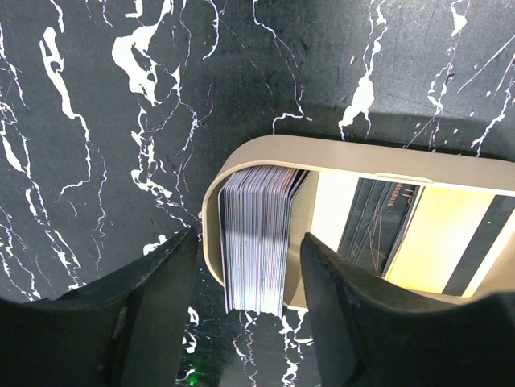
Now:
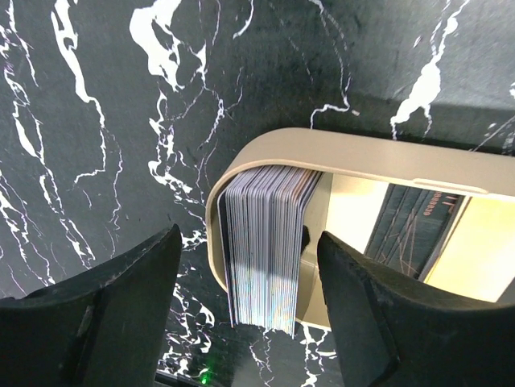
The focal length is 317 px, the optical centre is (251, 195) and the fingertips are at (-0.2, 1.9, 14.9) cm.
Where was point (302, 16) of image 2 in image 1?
[259, 41]
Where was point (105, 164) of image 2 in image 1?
[90, 174]
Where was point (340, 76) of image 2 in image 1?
[294, 89]
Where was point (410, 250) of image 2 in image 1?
[378, 237]
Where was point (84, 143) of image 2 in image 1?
[69, 157]
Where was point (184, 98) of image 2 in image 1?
[162, 112]
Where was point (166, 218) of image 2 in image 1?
[149, 222]
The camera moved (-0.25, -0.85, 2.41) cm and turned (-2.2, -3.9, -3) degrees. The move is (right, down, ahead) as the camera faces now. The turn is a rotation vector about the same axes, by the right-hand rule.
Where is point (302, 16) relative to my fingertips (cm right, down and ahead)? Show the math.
In image 1: (259, 41)
Lens distortion: small, but the parallax is too slight for a reliable depth
Depth by eye ≈ 13.2 cm
Right of the camera = (x - centre x) × depth / focal length = (302 - 251) × 13.2 / 317 = 2.1 cm
Down from the camera = (y - centre y) × depth / focal length = (16 - 195) × 13.2 / 317 = -7.5 cm
Offset = (right, down, depth) - fingertips = (2.1, -7.5, 13.2) - (-0.2, 1.9, 14.9) = (2.3, -9.4, -1.7) cm
Between the fingers? no
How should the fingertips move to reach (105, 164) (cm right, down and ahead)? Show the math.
In image 1: (90, 174)
Lens distortion: small
Corrected for the turn = (90, 174) rotated by (2.2, 3.9, 3) degrees = (117, 155)
Parallax in x = 117 - 105 = 12 px
Pixels from centre = 117 - 251 = -134 px
Depth = (focal length × move right - pixels from centre × move ahead) / parallax = (317 × (-0.25) - (-134) × 2.41) / 12 = (-79.25 - (-322.94)) / 12 = 243.69 / 12 = 20.3 cm
Right of the camera ≈ -9.5 cm
Down from the camera ≈ -2.0 cm
Offset = (right, down, depth) - fingertips = (-9.5, -2.0, 20.3) - (-0.2, 1.9, 14.9) = (-9.3, -3.9, 5.4) cm
Between the fingers? no
